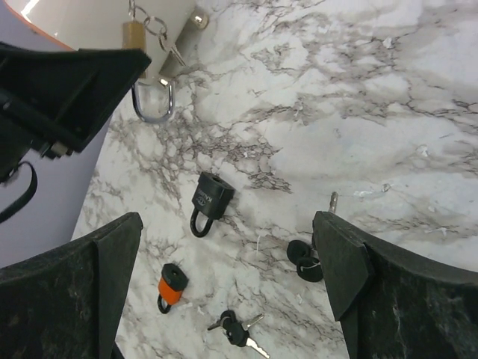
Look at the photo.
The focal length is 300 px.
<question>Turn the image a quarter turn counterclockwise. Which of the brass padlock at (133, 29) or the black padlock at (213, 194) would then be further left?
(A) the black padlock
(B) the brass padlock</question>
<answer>B</answer>
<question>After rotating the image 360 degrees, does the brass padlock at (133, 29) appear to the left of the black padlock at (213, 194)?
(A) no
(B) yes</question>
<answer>B</answer>
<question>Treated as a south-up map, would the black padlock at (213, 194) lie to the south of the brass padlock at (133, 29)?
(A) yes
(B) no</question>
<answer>B</answer>
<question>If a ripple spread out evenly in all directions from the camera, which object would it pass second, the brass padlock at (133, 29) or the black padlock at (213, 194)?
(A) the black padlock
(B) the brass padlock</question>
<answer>A</answer>
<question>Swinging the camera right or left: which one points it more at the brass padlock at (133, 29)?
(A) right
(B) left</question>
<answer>B</answer>
